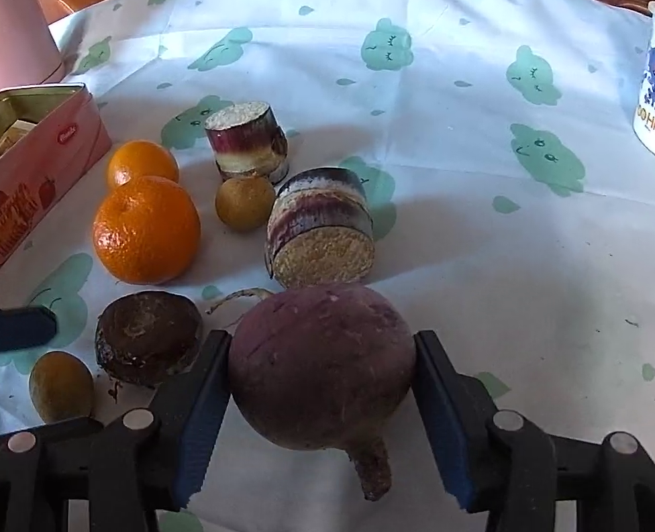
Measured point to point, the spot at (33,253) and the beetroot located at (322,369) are 18.6 centimeters apart.
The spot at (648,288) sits 14.5 centimeters from the camera.
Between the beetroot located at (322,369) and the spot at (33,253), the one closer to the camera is the beetroot located at (322,369).
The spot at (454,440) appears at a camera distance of 7.8 centimeters.
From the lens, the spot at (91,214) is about 19.9 centimeters away.
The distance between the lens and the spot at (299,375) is 9.2 centimeters.
